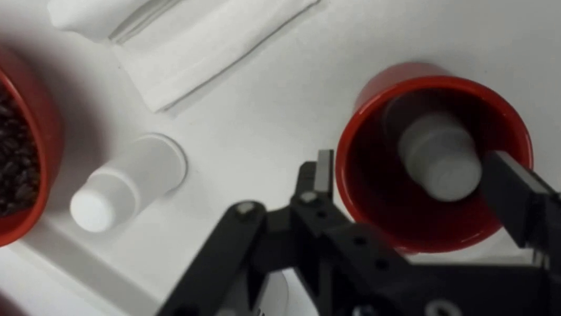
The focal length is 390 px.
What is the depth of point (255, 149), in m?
0.276
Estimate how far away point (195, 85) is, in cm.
25.7
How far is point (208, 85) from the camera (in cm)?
26.4
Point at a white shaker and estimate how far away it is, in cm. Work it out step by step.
Pixel: (131, 181)
Opposite edges: (74, 220), (179, 146)
Apparent span = √((179 - 74)² + (220 - 146)²) = 128 px
True span ≈ 7.9 cm
Distance from the camera = focal length · true span / apparent span = 390 · 7.9 / 128 = 24.1 cm
